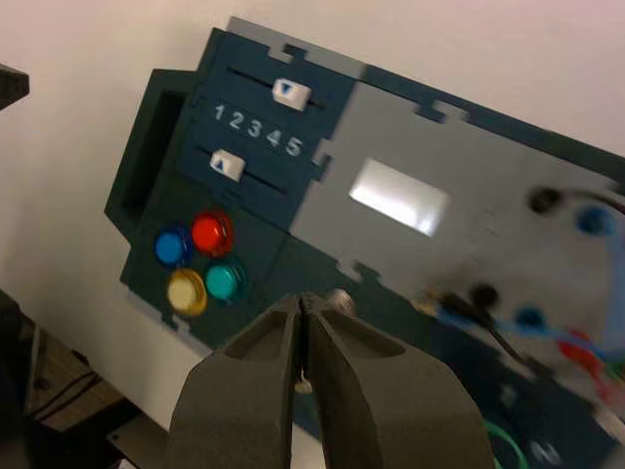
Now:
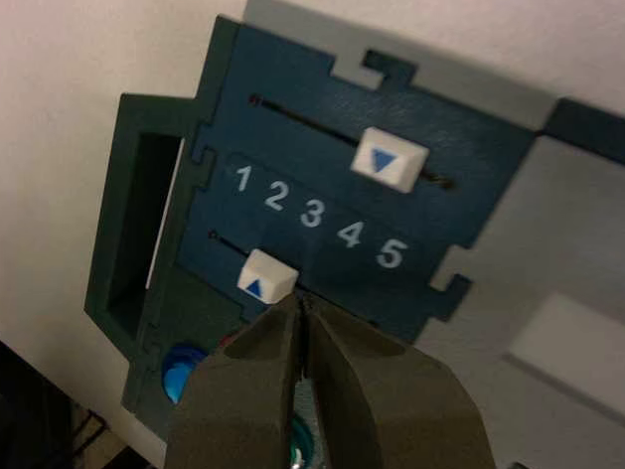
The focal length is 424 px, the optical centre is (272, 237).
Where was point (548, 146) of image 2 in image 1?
[362, 86]
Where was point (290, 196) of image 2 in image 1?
[244, 120]
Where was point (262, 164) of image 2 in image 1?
[230, 103]
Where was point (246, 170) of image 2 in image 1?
[221, 107]
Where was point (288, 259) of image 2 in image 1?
[241, 155]
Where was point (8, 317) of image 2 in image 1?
[15, 273]
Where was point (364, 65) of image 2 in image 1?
[283, 51]
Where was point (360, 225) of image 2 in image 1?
[277, 132]
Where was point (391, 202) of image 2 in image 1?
[293, 117]
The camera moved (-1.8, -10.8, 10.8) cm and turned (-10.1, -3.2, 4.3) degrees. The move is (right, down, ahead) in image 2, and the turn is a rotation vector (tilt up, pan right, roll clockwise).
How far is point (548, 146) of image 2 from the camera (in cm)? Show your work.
Same point in image 1: (362, 86)
Lens distortion: small
Without the rotation = (362, 86) rotated by (10.1, 3.2, -4.3) degrees = (380, -16)
Shift in x = 380 - 548 = -168 px
Pixels from centre = 380 - 272 = 108 px
Depth = (focal length * move right - pixels from centre * move ahead) / shift = (424 * (-1.8) - 108 * 10.8) / (-168) = (-763.2 - 1166.4) / (-168) = -1929.6 / (-168) = 11.5 cm
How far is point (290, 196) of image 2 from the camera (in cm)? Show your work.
Same point in image 1: (244, 120)
Lens distortion: small
Without the rotation = (244, 120) rotated by (10.1, 3.2, -4.3) degrees = (254, 37)
Shift in y = 37 - 196 = -159 px
Pixels from centre = 37 - 237 = -200 px
Depth = (focal length * move down - pixels from centre * move ahead) / shift = (424 * (-10.8) - (-200) * 10.8) / (-159) = (-4579.2 - (-2160)) / (-159) = -2419.2 / (-159) = 15.2 cm
